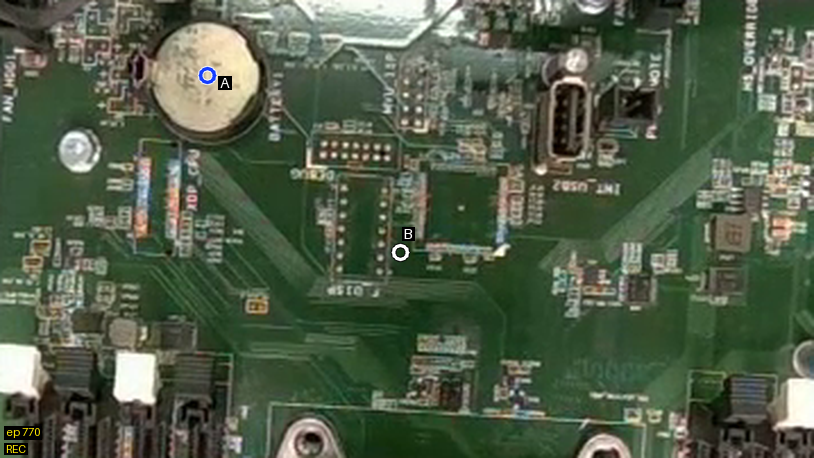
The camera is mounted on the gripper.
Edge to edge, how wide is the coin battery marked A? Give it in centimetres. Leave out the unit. 2.2
